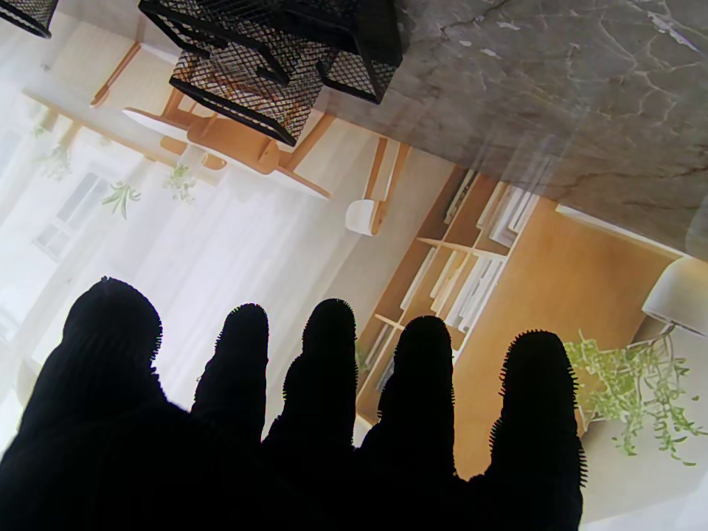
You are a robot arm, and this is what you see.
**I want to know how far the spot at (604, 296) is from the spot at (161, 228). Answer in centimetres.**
Approx. 58.1 cm

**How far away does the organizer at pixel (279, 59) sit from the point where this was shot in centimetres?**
Approx. 28.2 cm

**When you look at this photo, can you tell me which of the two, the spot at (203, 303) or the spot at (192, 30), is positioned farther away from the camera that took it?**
The spot at (203, 303)

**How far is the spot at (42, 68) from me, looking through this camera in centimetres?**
Approx. 69.2 cm

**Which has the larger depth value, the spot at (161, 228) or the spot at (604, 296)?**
The spot at (161, 228)

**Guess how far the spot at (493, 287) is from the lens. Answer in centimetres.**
Approx. 50.1 cm

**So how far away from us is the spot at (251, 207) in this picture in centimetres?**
Approx. 55.8 cm

